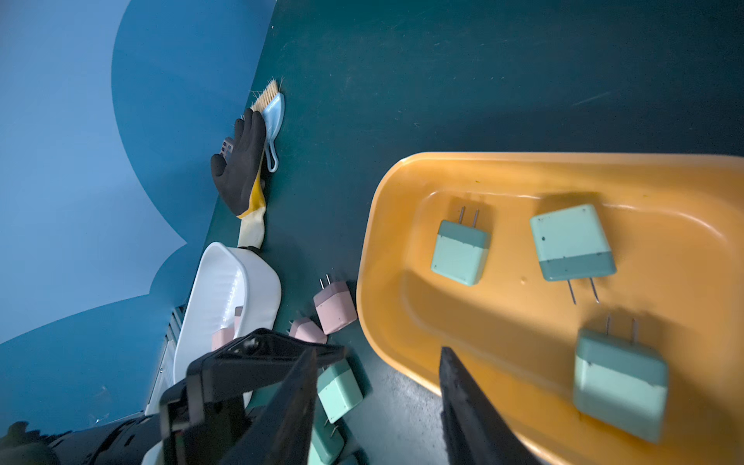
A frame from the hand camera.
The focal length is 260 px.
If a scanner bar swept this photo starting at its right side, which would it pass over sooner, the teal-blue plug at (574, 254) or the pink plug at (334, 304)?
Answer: The teal-blue plug
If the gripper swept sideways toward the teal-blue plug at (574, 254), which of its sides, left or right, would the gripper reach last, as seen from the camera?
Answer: Right
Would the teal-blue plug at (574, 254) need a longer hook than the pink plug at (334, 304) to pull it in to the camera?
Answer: No
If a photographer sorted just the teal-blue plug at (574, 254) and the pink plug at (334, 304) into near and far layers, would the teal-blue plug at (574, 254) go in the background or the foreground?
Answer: The foreground
